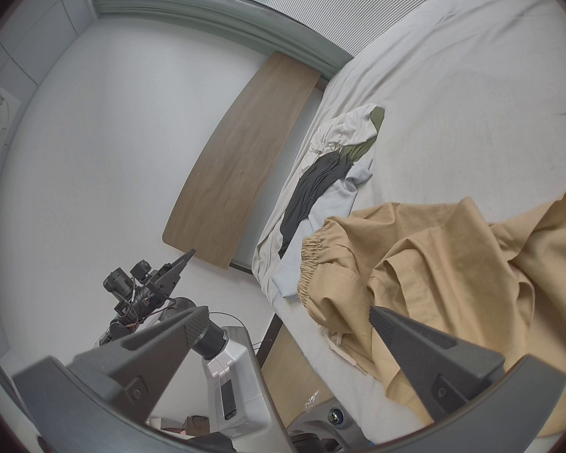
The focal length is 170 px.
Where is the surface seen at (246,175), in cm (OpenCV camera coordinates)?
(-20.1, -27.4, 90.8)

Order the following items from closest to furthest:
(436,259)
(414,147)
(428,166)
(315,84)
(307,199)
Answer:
(436,259) < (428,166) < (414,147) < (307,199) < (315,84)

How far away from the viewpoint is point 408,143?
264mm

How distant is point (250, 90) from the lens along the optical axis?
89.4 centimetres

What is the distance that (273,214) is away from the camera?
861mm

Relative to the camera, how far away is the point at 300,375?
30.19 inches

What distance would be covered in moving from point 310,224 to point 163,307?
411 mm

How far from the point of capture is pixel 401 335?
61 millimetres

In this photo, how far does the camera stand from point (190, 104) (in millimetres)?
853

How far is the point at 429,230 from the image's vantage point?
17.4cm

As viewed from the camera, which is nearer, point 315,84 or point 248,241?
point 248,241

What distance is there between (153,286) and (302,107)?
118.9 cm

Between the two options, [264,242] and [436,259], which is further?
[264,242]

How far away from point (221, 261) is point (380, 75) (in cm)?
107.5

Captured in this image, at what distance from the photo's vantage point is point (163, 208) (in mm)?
845

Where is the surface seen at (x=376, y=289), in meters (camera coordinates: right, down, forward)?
(0.104, 0.070, 0.172)

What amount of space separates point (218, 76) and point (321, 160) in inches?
40.84

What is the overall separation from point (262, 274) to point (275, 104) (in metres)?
0.988

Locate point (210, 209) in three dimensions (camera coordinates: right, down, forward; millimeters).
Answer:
(-378, -86, 868)

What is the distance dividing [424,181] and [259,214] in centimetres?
82.9

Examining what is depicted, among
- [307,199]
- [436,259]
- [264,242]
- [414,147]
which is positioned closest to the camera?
[436,259]

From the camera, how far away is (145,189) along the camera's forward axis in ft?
2.645

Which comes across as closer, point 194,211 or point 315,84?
point 194,211
